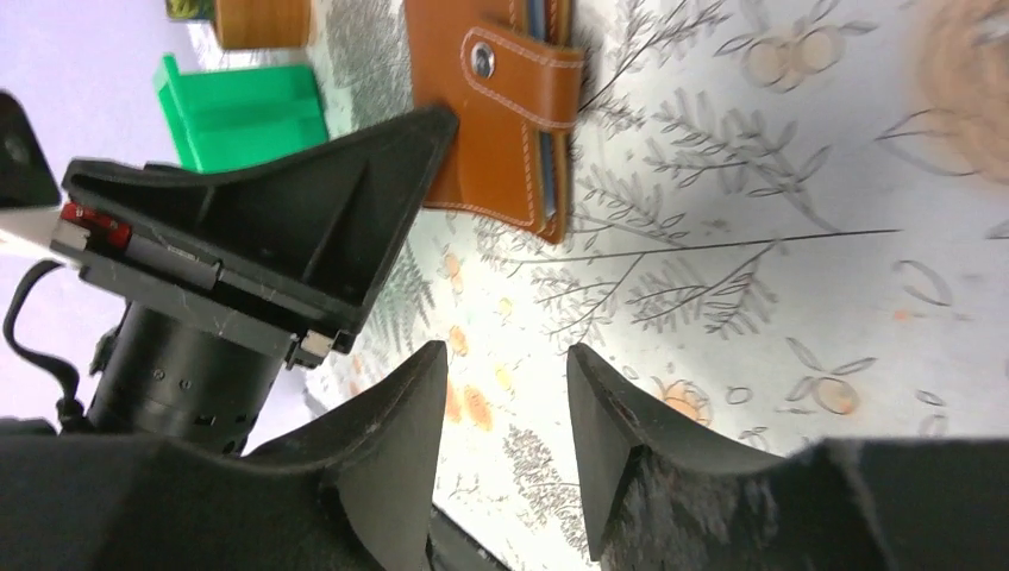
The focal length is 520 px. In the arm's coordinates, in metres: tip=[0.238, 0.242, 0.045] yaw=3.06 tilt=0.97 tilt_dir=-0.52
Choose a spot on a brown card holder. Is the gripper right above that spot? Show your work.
Brown card holder: at (502, 76)
Where the gripper would land: (610, 307)
Error right in the picture ≈ -0.040 m
Error up in the picture ≈ 0.069 m
Picture right, in the arm's axes = (cos(yaw), sin(yaw)) = (cos(3.06), sin(3.06)) = (-0.997, 0.082)
Picture up, in the arm's axes = (-sin(yaw), cos(yaw)) = (-0.082, -0.997)
Move = error right * picture right + error up * picture up = -0.040 * (-0.997, 0.082) + 0.069 * (-0.082, -0.997) = (0.034, -0.072) m
New position = tip + move = (0.238, 0.242) + (0.034, -0.072) = (0.272, 0.170) m
Length of the move = sqrt(0.034^2 + (-0.072)^2) = 0.080 m
Lined up (within 0.02 m)? 0.080 >= 0.02, so no
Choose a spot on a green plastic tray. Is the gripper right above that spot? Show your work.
Green plastic tray: at (243, 113)
Where the gripper would land: (610, 307)
Error right in the picture ≈ -0.241 m
Error up in the picture ≈ 0.035 m
Picture right, in the arm's axes = (cos(yaw), sin(yaw)) = (cos(3.06), sin(3.06)) = (-0.997, 0.082)
Picture up, in the arm's axes = (-sin(yaw), cos(yaw)) = (-0.082, -0.997)
Move = error right * picture right + error up * picture up = -0.241 * (-0.997, 0.082) + 0.035 * (-0.082, -0.997) = (0.237, -0.055) m
New position = tip + move = (0.238, 0.242) + (0.237, -0.055) = (0.475, 0.187) m
Length of the move = sqrt(0.237^2 + (-0.055)^2) = 0.243 m
Lined up (within 0.02 m)? 0.243 >= 0.02, so no
